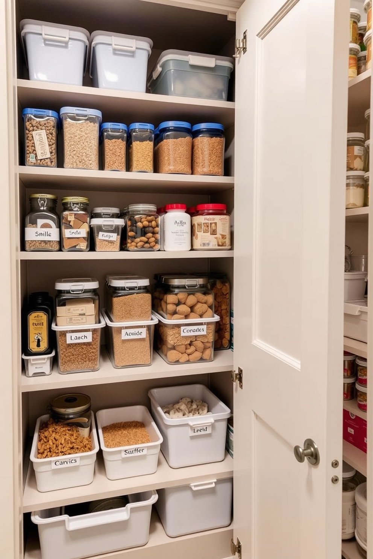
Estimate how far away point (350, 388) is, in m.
1.290
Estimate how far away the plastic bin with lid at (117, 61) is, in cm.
140.0
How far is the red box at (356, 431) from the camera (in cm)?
125.2
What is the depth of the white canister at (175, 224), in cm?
151.0
